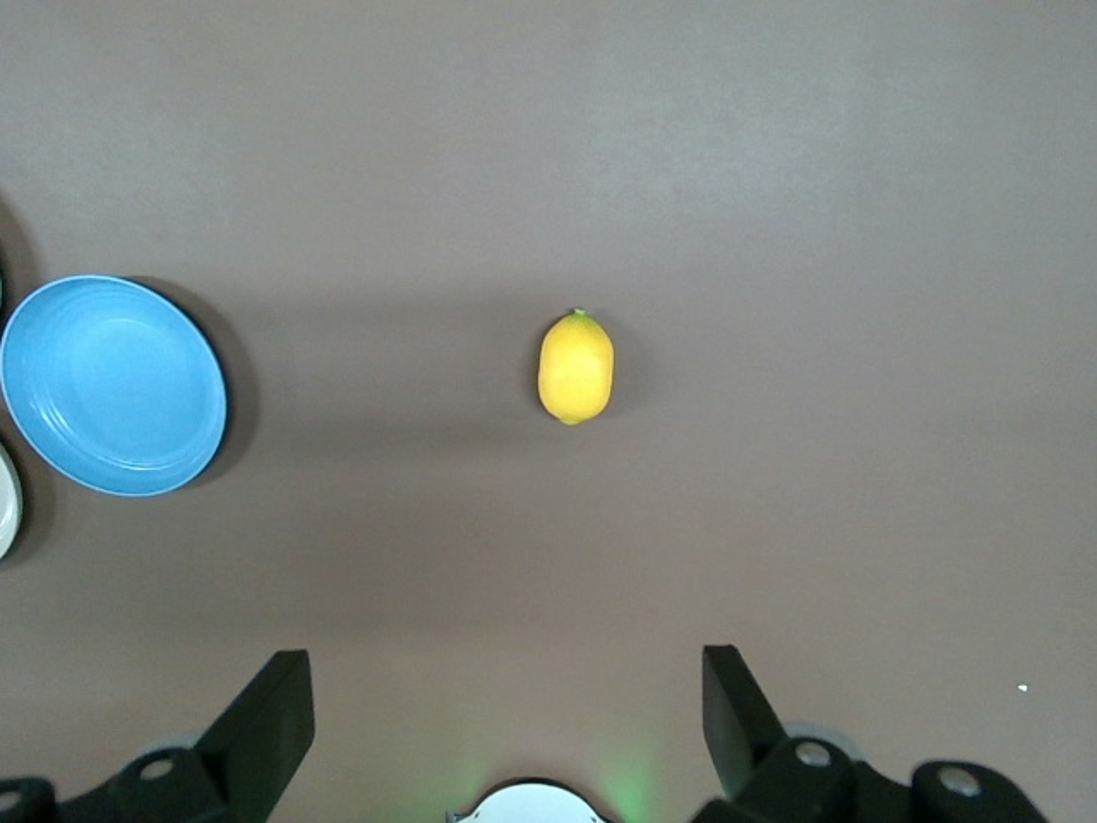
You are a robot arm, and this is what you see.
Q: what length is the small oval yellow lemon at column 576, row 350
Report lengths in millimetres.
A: 92mm
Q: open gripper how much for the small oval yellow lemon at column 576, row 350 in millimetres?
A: 56mm
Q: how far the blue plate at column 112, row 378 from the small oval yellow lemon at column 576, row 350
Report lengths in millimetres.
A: 419mm
